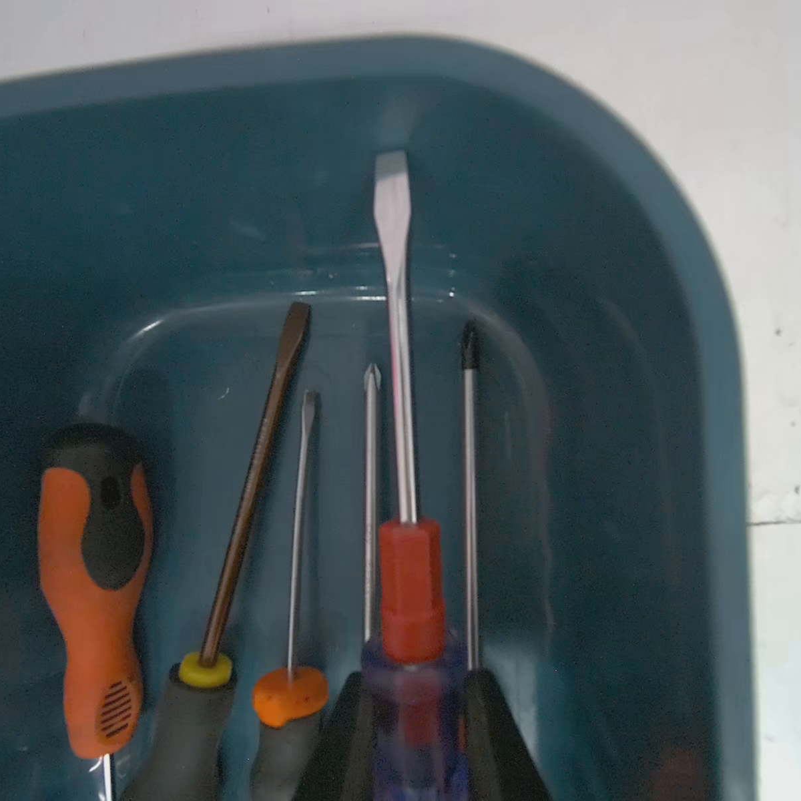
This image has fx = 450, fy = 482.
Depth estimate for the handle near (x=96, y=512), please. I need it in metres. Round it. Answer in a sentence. The handle near (x=96, y=512) is at a depth of 0.12 metres.
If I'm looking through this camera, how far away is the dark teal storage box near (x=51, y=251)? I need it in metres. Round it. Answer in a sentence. From where the picture was taken, the dark teal storage box near (x=51, y=251) is about 0.10 metres away.
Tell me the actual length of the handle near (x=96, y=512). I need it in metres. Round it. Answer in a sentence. The maximum extent of the handle near (x=96, y=512) is roughly 0.09 metres.
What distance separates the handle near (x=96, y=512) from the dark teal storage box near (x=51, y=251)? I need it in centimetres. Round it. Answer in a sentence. Between the handle near (x=96, y=512) and the dark teal storage box near (x=51, y=251), the distance is 6 centimetres.
